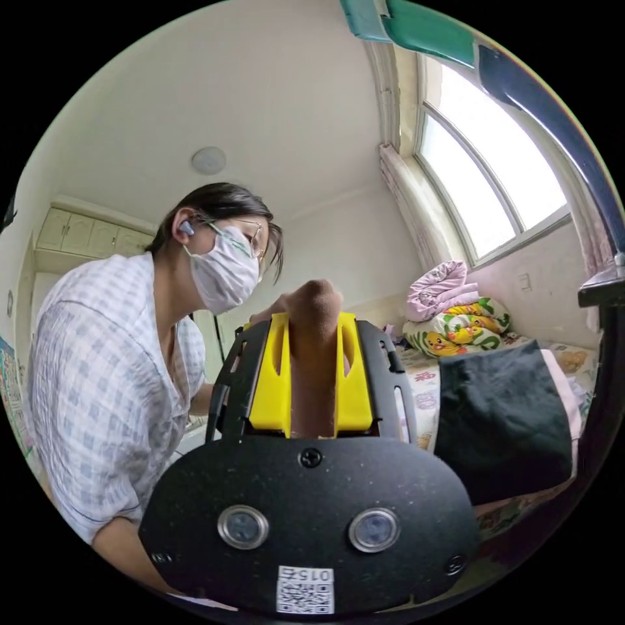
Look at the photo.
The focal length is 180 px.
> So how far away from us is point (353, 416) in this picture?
Measured from the camera, point (353, 416) is 0.06 metres away.
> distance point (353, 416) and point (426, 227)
Measured in 3D, the distance from point (353, 416) to point (426, 227) is 2.21 metres.
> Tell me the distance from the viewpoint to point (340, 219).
Looking through the camera, point (340, 219) is about 2.70 metres away.
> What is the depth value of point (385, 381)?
Point (385, 381) lies at roughly 0.07 metres from the camera.
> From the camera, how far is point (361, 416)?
The camera depth at point (361, 416) is 0.06 metres.
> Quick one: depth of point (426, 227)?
The z-distance from the camera to point (426, 227) is 1.62 metres.
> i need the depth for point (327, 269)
The z-distance from the camera to point (327, 269) is 2.75 metres.
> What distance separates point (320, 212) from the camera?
Relative to the camera, point (320, 212) sits at a depth of 2.82 metres.
